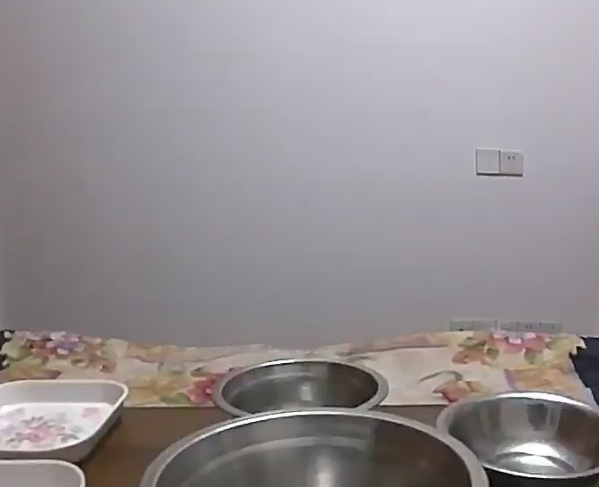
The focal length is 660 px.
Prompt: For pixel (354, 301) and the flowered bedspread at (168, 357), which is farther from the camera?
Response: pixel (354, 301)

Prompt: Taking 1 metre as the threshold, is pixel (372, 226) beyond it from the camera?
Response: yep

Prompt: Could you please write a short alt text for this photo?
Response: Metal bowls and pale trays sit on a brown surface in front of a floral cloth and a plain wall.

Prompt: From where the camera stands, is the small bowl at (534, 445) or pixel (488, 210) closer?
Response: the small bowl at (534, 445)

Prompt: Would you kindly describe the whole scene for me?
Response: Three shiny metal bowls stand on a brown surface, with two pale trays at the left, one of them showing a floral pattern inside. Behind them lies a cream cloth printed with colourful flowers. The plain greyish wall in the background has switch or socket plates on it.

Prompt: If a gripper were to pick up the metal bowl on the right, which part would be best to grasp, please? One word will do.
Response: Rim

